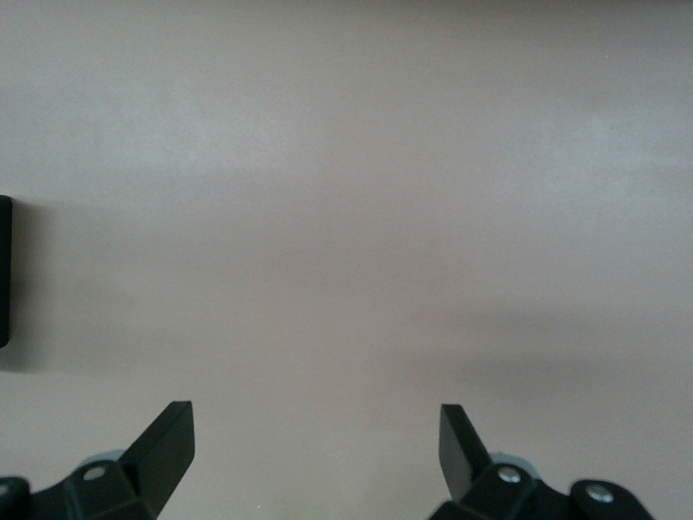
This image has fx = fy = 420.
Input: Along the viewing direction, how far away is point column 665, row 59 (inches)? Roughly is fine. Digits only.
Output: 21
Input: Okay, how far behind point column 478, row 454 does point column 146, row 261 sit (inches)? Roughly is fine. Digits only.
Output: 19
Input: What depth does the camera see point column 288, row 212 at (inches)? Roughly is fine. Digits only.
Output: 23
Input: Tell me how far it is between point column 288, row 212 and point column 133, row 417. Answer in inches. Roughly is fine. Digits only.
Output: 15
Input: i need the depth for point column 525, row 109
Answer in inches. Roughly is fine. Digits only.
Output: 22
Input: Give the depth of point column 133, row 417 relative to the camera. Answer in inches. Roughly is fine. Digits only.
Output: 25
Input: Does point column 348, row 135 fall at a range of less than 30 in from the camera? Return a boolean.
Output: true
